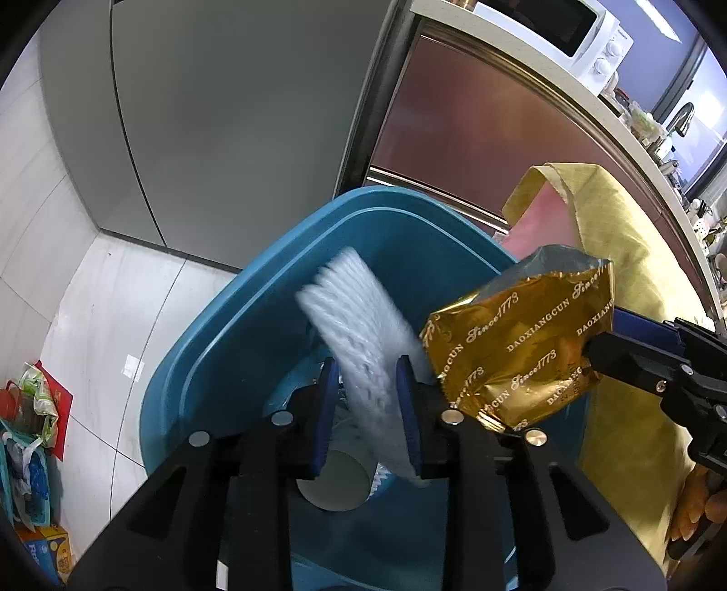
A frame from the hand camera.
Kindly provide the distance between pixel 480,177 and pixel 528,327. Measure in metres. around 0.504 m
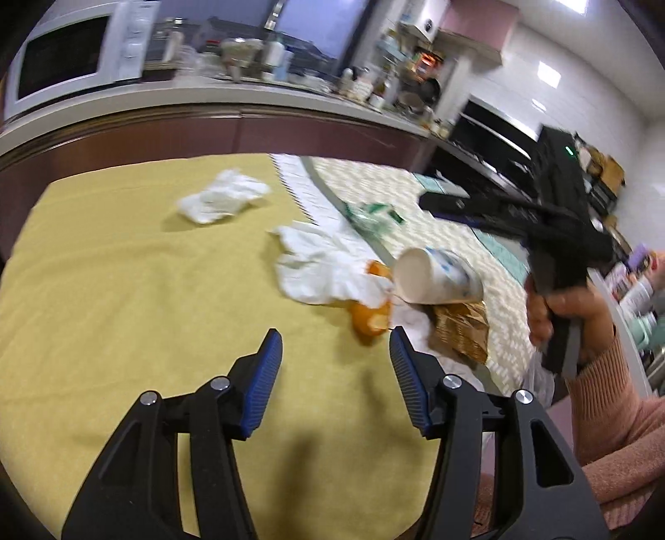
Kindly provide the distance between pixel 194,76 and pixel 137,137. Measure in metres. around 0.447 m
